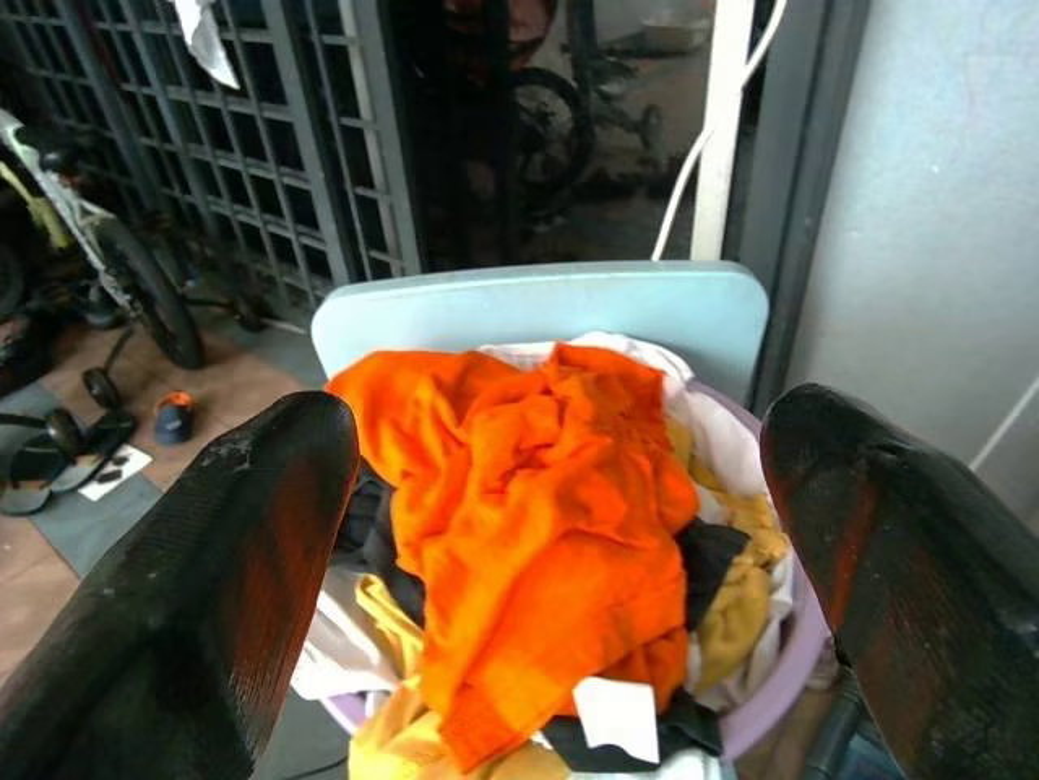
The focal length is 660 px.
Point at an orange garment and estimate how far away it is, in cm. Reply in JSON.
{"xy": [543, 499], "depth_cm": 31.0}
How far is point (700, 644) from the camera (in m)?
0.338
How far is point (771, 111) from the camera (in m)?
0.746
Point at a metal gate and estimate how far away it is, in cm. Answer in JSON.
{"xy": [283, 169], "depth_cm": 142.0}
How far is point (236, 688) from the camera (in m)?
0.064
